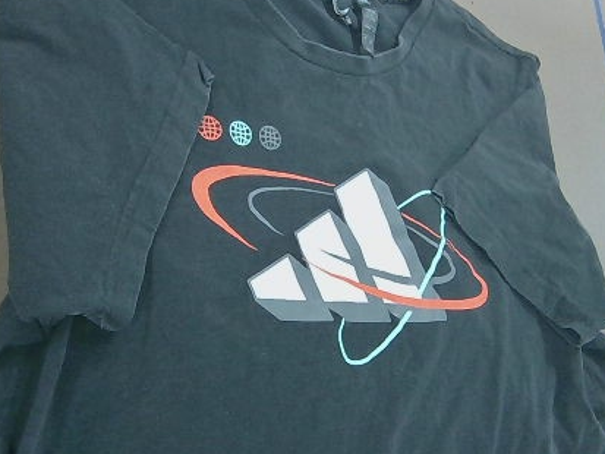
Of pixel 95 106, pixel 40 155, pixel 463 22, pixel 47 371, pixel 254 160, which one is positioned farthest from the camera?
pixel 463 22

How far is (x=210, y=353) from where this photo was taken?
407mm

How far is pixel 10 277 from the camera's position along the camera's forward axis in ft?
1.103

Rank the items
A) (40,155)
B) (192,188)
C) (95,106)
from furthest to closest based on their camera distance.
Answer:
(192,188)
(95,106)
(40,155)

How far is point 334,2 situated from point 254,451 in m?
0.345

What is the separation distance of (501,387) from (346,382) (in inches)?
5.81

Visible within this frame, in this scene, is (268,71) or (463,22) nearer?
(268,71)

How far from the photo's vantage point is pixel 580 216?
658 mm

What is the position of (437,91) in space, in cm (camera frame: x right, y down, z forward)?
(11.5, -11.6, 58.5)

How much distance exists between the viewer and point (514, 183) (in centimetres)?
58.7

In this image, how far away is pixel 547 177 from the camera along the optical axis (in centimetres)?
60.9

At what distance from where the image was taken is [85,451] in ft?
1.160

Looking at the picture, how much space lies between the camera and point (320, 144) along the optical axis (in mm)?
498

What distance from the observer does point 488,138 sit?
60.1cm

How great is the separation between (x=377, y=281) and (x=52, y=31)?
0.888ft

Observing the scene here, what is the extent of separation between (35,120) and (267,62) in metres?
0.176

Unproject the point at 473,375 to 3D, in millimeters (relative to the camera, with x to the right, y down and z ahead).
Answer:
(130, 113, 518)

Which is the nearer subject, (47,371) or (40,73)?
(47,371)

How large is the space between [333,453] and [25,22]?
318 millimetres

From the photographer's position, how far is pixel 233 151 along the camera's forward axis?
456mm

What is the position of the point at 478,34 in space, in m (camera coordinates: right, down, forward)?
(0.164, -0.180, 0.637)

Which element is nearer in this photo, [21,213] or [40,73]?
[21,213]
